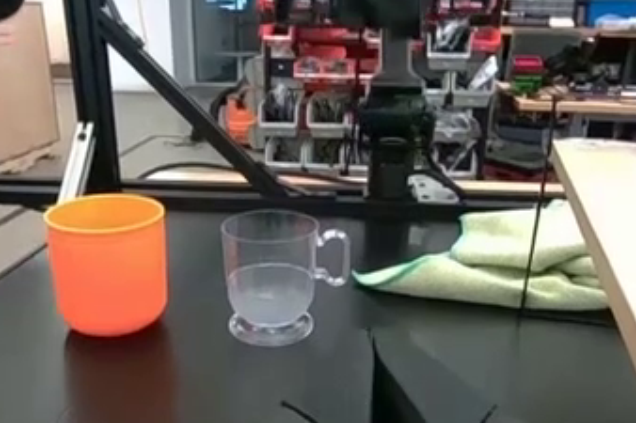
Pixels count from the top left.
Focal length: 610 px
Prompt: Is the target, the orange mug at 108,262, left or right of where the fingers are?
a) right b) left
Response: b) left

Prompt: Would the gripper still be short of the orange mug at 108,262 after advancing 200 mm in the direction it points?
a) Yes b) No
Response: a) Yes

